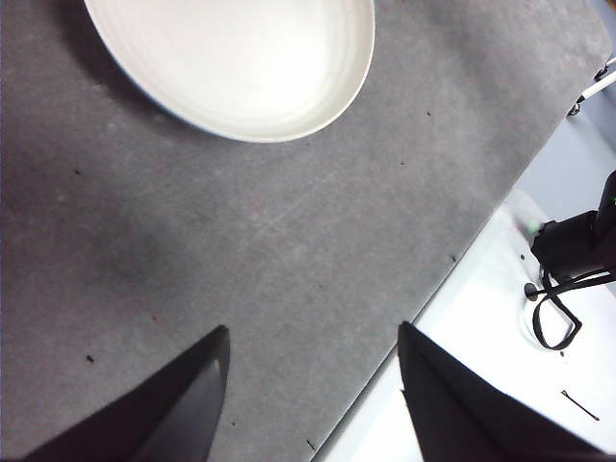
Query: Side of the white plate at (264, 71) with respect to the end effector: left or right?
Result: Left, judging by the image.
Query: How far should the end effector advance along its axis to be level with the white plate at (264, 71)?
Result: About 30.3 centimeters.
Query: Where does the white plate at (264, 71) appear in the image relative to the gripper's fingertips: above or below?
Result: The white plate at (264, 71) appears above the gripper's fingertips in the image.
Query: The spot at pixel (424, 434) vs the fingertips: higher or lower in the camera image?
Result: In the camera image, the spot at pixel (424, 434) appears lower than the fingertips.
